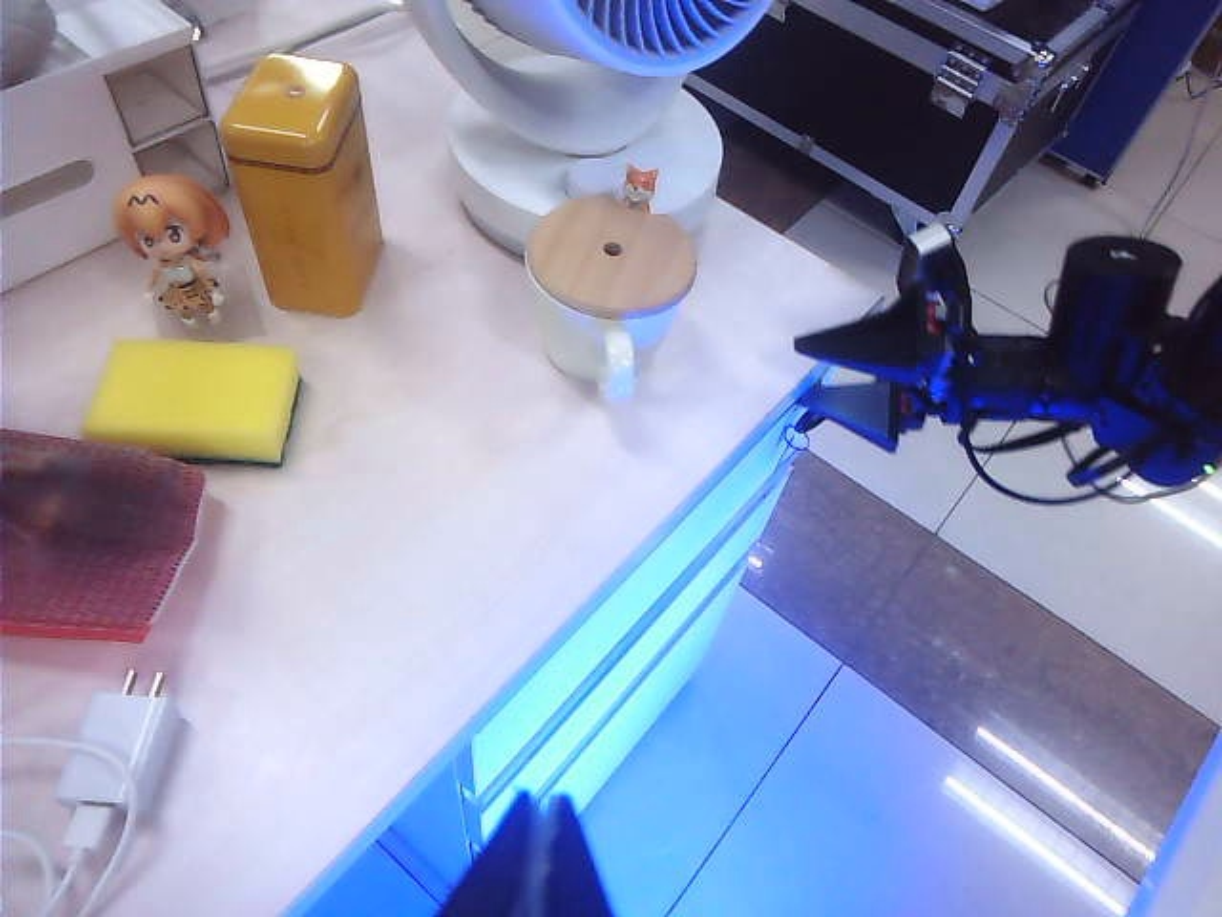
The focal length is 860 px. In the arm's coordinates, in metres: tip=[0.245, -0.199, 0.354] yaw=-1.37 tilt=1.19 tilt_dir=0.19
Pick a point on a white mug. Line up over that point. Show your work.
White mug: at (608, 302)
Spot straight below the gripper: below the picture
Offset right in the picture ≈ 0.004 m
Offset up in the picture ≈ 0.357 m
Picture right, in the arm's axes = (cos(yaw), sin(yaw)) = (cos(-1.37), sin(-1.37)) = (0.199, -0.980)
Picture up, in the arm's axes = (-sin(yaw), cos(yaw)) = (0.980, 0.199)
Move = offset right × picture right + offset up × picture up = 0.004 × (0.199, -0.980) + 0.357 × (0.980, 0.199) = (0.351, 0.067) m
Target = tip + move = (0.245, -0.199) + (0.351, 0.067) = (0.596, -0.132) m
Length of the move = √(0.351² + 0.067²) = 0.357 m
Lined up before the move (within 0.02 m)? 0.357 ≥ 0.02, so no
